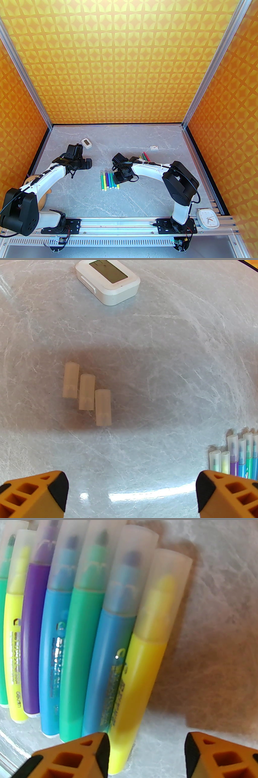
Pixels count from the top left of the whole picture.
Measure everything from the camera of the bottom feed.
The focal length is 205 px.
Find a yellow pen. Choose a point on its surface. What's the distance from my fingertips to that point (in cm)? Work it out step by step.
Where the fingertips would meet: at (146, 735), depth ≈ 9.0 cm
Yellow pen: at (140, 661), depth ≈ 8.1 cm
Ahead = object depth - fingertip depth = 8.1 - 9.0 = -0.9 cm
Right of the fingertips ≈ -0.3 cm
Down from the fingertips ≈ -3.8 cm
Total distance = √(ahead² + right² + down²) = √((-0.9)² + (-0.3)² + (-3.8)²) = 3.9 cm
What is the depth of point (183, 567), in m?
0.075
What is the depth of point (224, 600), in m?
0.080
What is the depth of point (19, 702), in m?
0.113
